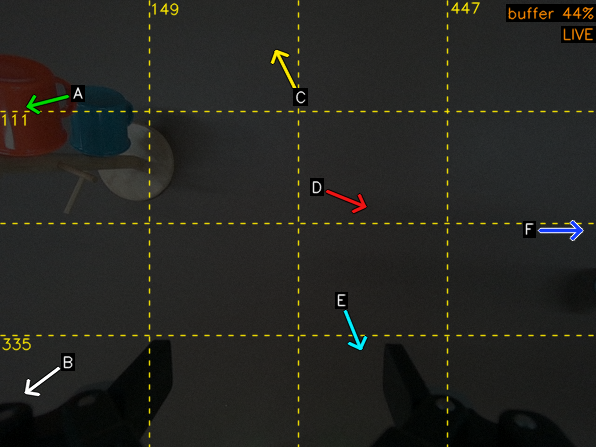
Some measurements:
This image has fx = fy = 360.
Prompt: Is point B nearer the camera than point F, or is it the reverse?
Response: point F

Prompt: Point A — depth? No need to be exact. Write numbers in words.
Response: thirty-two centimetres

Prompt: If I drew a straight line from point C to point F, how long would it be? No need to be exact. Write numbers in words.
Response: fifty-nine centimetres

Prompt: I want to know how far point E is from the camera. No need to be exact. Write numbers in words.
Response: sixty-seven centimetres

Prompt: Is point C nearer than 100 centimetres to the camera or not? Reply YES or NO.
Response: YES

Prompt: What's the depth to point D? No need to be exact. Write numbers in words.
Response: sixty-two centimetres

